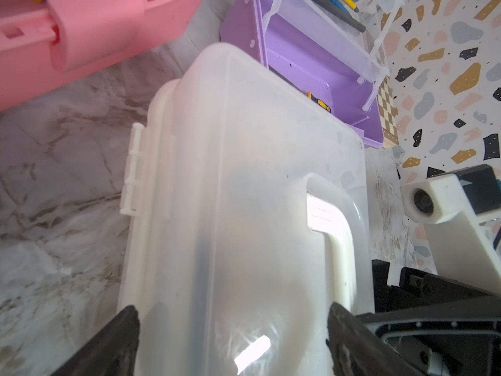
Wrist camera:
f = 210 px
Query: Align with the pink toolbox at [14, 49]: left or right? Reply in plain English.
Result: Left for the pink toolbox.
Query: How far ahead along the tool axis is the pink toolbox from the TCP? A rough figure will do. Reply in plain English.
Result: Around 5 cm to go.
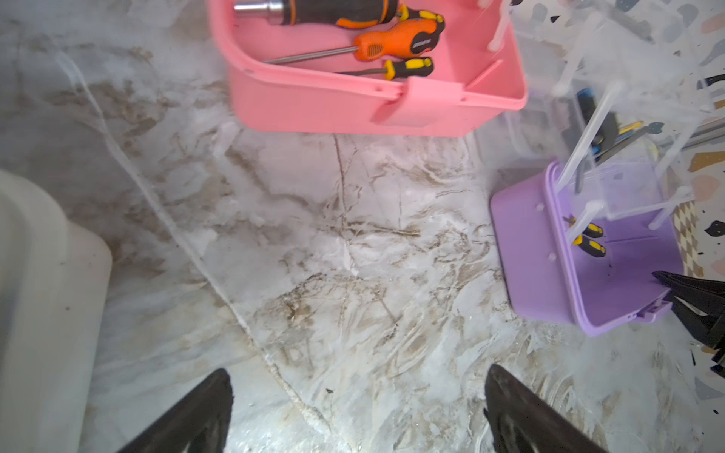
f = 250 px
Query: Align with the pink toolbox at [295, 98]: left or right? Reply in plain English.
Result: Left for the pink toolbox.
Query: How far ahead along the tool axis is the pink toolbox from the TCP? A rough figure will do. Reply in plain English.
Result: Around 12 cm to go.
